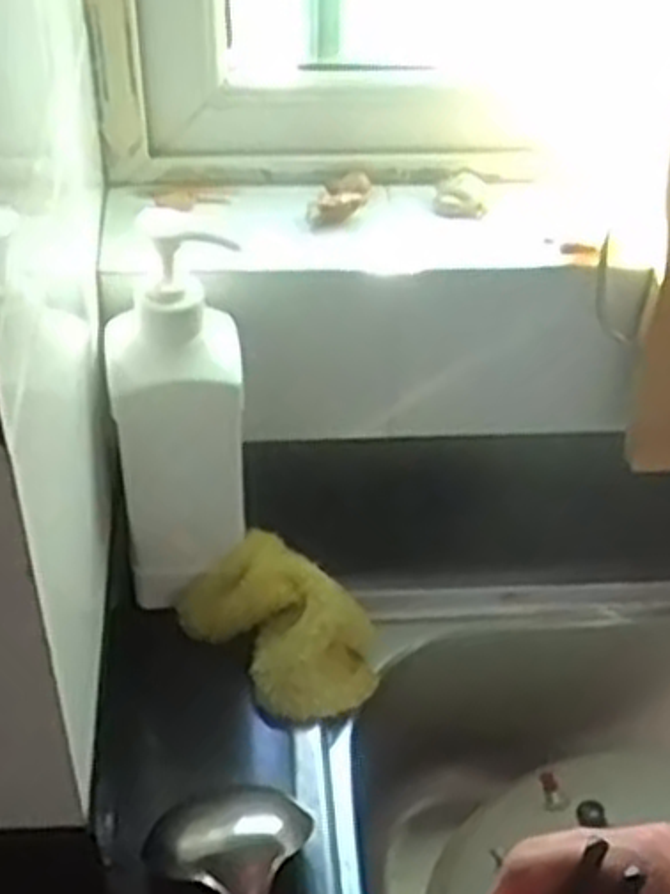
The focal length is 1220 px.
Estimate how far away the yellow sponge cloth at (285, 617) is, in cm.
80.1
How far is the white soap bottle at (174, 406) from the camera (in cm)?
74.3
